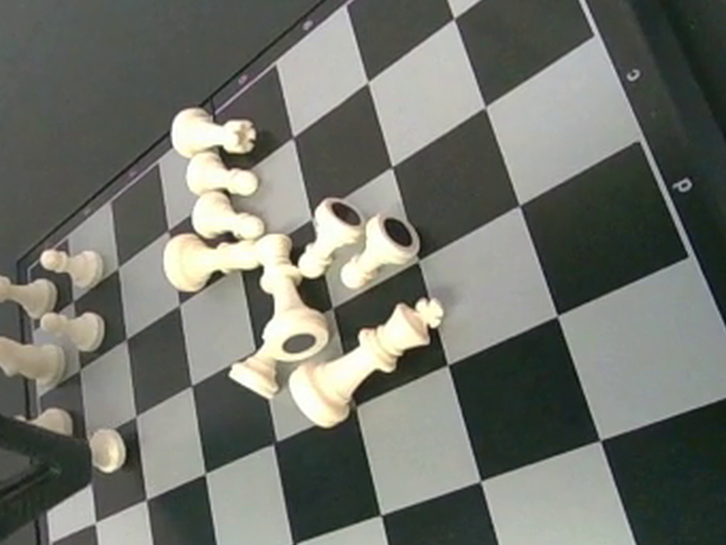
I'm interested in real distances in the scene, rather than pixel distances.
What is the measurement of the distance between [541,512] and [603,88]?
0.10 meters

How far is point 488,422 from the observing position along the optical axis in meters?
0.21

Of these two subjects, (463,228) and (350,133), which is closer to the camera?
(463,228)

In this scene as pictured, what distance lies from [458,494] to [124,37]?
27.7cm

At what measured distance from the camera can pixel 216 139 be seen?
28.8 centimetres

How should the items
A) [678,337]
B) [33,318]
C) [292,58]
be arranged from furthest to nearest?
1. [33,318]
2. [292,58]
3. [678,337]

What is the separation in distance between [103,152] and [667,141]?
0.26 m

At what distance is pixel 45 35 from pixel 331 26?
0.23 metres

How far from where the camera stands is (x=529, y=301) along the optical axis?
0.698 feet

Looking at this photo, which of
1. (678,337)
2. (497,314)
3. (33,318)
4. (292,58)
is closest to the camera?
(678,337)

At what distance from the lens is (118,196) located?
334 mm

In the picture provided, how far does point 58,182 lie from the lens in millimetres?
396

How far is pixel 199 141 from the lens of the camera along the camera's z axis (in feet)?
0.95

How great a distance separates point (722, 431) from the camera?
179mm

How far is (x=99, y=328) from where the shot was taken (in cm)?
31.6

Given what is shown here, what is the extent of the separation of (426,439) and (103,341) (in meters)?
0.15

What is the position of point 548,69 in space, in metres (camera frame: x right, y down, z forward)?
(0.046, -0.051, 0.226)

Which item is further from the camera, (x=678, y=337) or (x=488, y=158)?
(x=488, y=158)

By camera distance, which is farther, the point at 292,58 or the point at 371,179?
the point at 292,58

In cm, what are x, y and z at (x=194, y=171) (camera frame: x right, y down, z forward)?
(-5.7, -3.4, 28.3)

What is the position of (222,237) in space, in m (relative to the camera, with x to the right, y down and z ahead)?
(-0.048, -0.012, 0.286)

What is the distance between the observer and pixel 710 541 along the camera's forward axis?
175 millimetres

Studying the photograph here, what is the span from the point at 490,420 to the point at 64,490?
144mm
